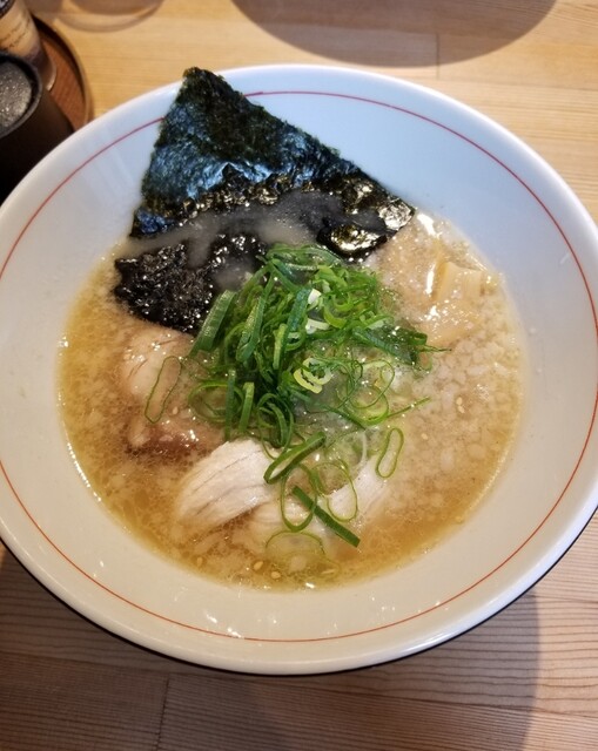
What would you say the width of the nori seaweed sheet at (232,178) is (centimetres)? Reply in plain English.
9.0 cm wide.
Could you tell me the width of the scallion garnish at (306,362) (centimetres)? Reply in plain English.
7.7 cm, roughly.
For the nori seaweed sheet at (232,178) and the chopped green onion at (326,518), whose distance to the camera is larger? Reply in plain English.
The nori seaweed sheet is more distant.
How far apart, point to point, are the chopped green onion at (326,518) and the scallion garnish at (306,362) (centimetres)? Reply in plain English.
~4.9 cm
